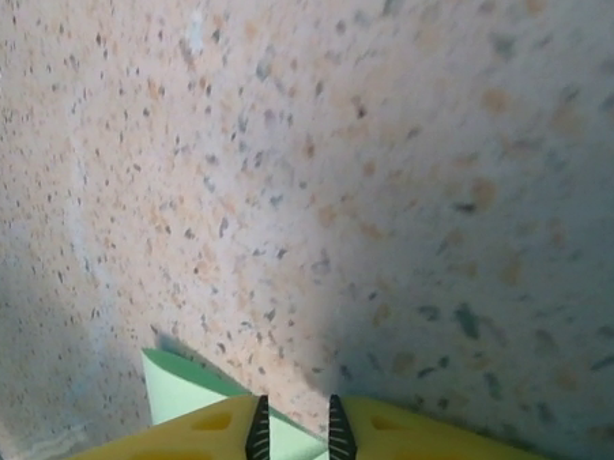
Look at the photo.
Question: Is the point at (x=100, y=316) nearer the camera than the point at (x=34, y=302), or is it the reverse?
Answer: Closer: the point at (x=100, y=316)

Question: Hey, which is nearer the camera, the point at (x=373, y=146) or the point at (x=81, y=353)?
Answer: The point at (x=373, y=146), it seems.

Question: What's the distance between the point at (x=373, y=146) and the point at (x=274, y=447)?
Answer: Looks like 0.071m.

